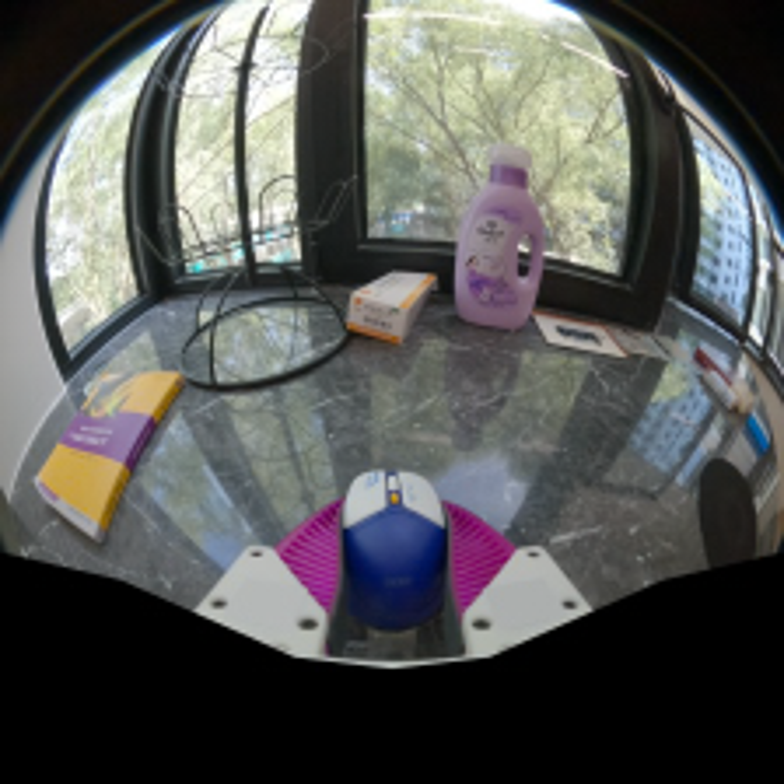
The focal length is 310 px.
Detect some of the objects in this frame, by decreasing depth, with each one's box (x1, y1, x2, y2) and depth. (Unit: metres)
white paper card: [609, 329, 668, 360], 0.437 m
white paper card: [536, 312, 626, 357], 0.434 m
black wire rack: [136, 175, 357, 392], 0.407 m
purple detergent bottle: [455, 144, 542, 329], 0.395 m
white and orange box: [346, 273, 438, 343], 0.354 m

